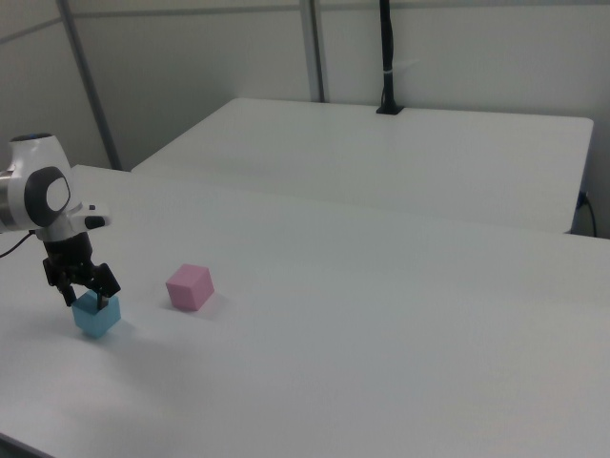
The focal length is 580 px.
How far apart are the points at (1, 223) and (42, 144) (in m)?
0.14
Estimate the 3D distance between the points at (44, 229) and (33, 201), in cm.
12.8
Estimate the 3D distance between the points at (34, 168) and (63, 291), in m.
0.30
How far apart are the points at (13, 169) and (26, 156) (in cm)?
3.1
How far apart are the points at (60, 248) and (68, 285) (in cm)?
13.4
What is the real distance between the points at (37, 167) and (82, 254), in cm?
19.4
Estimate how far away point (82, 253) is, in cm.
104.0
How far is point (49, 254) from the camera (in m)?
1.03
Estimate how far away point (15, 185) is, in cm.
87.3
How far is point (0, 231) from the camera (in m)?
0.91
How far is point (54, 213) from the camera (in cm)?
91.2
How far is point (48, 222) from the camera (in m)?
0.92
